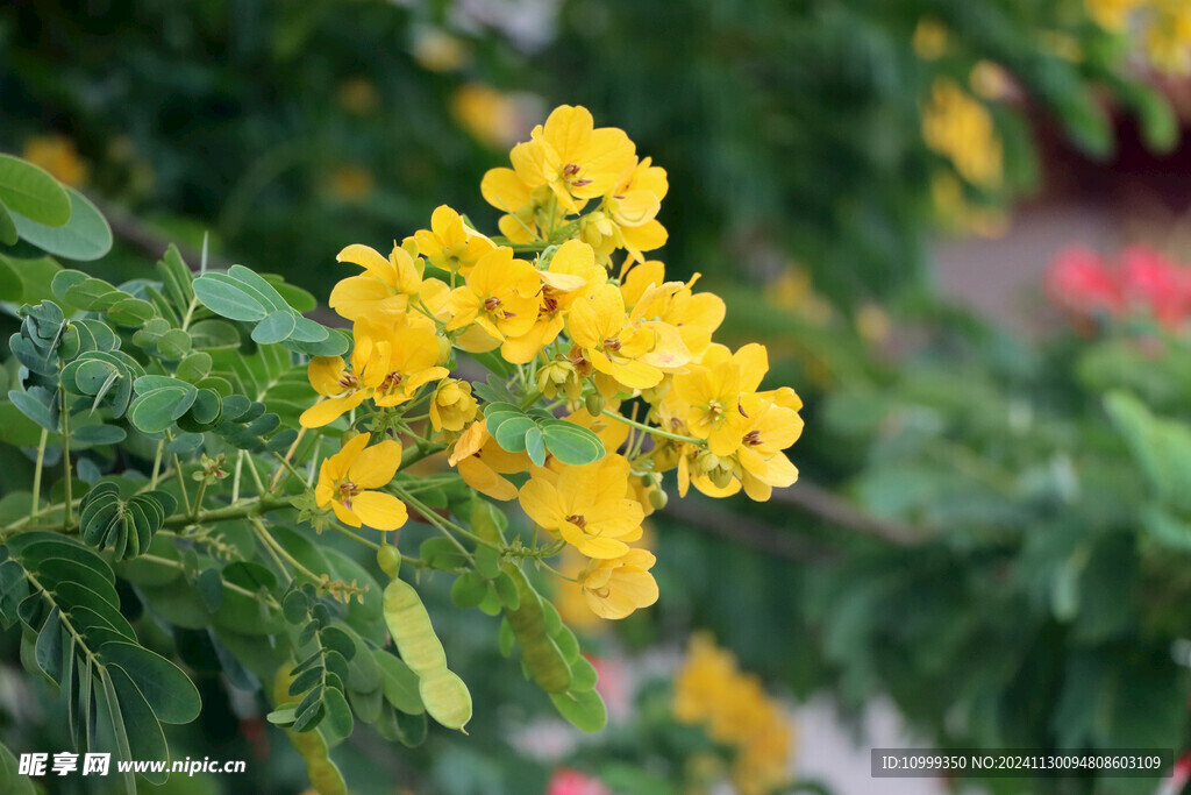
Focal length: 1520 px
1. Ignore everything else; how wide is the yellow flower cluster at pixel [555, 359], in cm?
About 15.4cm.
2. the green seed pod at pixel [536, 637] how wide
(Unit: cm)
About 1.2cm.
